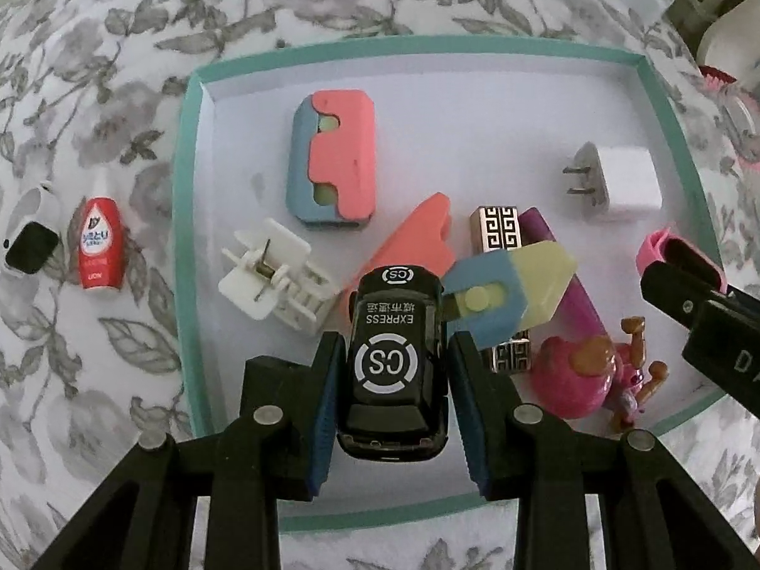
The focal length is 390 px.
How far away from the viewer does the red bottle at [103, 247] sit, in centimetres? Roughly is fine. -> 17 cm
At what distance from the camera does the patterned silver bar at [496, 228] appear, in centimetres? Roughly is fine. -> 18 cm
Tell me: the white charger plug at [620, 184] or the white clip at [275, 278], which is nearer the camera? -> The white clip
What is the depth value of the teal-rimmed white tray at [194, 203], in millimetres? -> 176 mm
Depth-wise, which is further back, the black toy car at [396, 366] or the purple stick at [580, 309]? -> The purple stick
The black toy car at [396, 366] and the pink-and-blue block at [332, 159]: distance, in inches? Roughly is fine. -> 4 in
